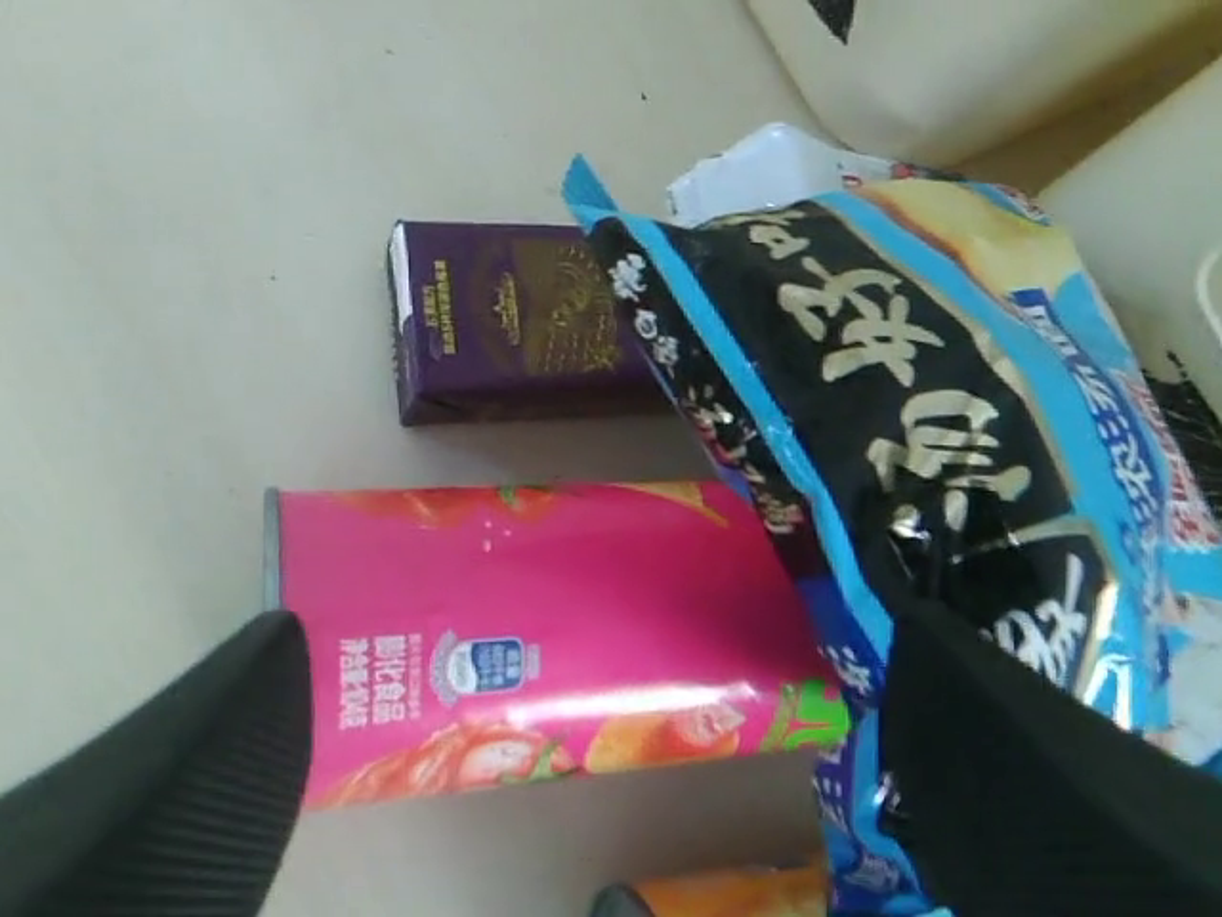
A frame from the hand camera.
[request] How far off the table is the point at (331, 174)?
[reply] Approx. 0.000 m.
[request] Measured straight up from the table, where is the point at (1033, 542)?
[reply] Approx. 0.130 m.
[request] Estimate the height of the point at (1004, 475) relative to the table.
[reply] Approx. 0.130 m.
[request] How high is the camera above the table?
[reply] Approx. 0.254 m.
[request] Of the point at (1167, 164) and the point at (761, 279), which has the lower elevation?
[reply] The point at (1167, 164).
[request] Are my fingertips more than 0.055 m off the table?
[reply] Yes.
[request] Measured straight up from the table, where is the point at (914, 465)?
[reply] Approx. 0.128 m.
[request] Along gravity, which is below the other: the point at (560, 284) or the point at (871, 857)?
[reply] The point at (560, 284).
